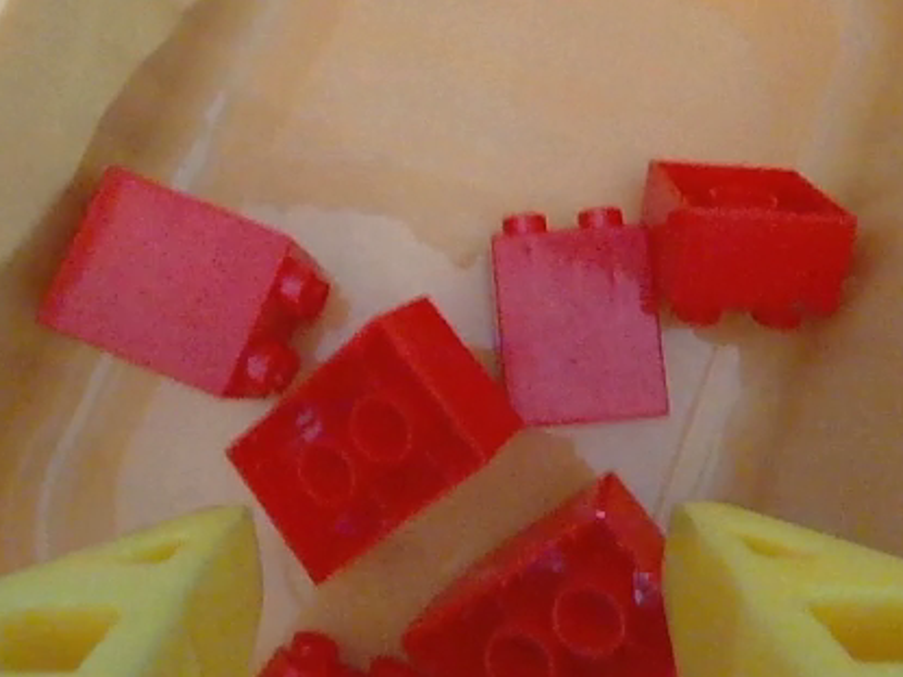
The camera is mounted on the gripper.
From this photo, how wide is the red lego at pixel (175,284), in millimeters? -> 43 millimeters
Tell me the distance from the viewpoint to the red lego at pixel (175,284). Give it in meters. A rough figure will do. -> 0.15 meters
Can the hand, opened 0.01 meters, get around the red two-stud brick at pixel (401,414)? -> no
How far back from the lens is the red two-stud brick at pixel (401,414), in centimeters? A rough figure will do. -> 14 centimeters
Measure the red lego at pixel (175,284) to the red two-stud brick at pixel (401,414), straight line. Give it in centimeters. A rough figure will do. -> 5 centimeters
